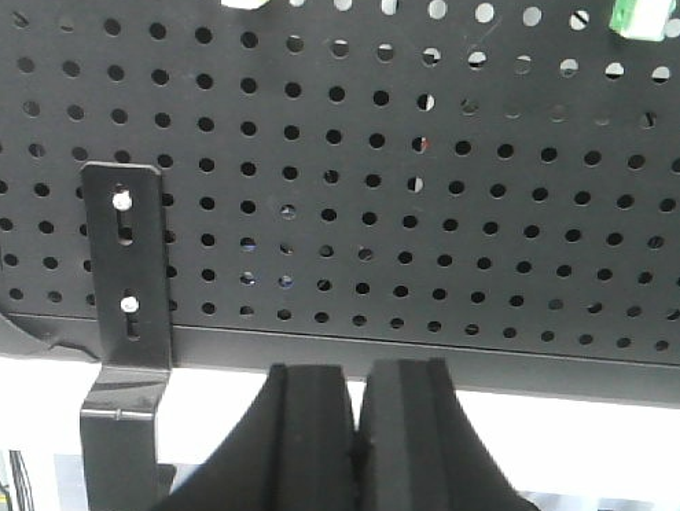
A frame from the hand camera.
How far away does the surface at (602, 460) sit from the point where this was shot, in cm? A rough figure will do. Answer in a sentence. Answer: The distance between the lens and the surface at (602, 460) is 28 centimetres.
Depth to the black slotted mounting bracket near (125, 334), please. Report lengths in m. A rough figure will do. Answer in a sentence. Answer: The distance between the lens and the black slotted mounting bracket near (125, 334) is 0.29 metres.
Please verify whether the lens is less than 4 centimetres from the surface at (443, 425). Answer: No
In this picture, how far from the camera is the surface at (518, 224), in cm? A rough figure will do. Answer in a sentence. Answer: The z-distance from the camera to the surface at (518, 224) is 26 centimetres.
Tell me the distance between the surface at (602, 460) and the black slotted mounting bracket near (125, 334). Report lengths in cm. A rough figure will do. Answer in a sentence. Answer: Between the surface at (602, 460) and the black slotted mounting bracket near (125, 334), the distance is 20 centimetres.
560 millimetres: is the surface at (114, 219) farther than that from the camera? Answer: No
